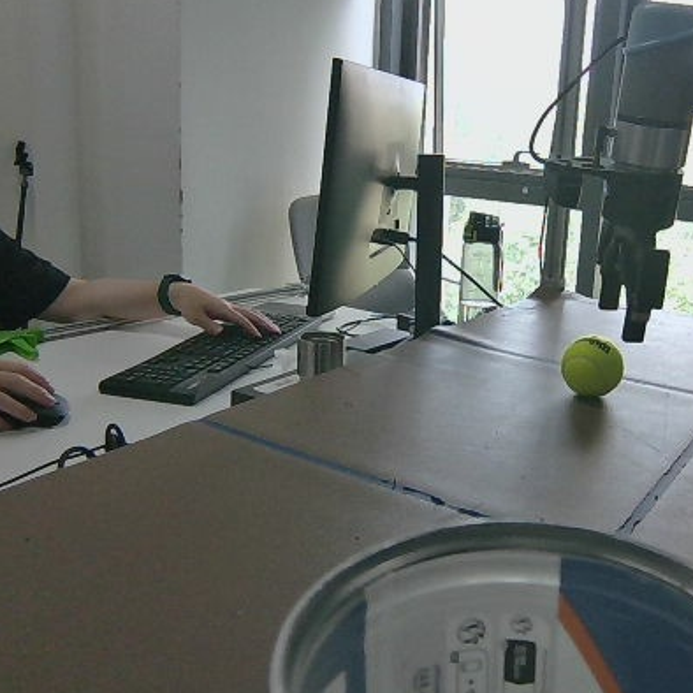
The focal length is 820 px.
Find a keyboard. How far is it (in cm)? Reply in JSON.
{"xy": [194, 368], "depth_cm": 116.1}
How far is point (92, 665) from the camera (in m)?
0.421
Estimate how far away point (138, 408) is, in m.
1.042
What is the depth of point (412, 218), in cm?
136.1
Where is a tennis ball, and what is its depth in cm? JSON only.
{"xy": [593, 359], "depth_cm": 86.0}
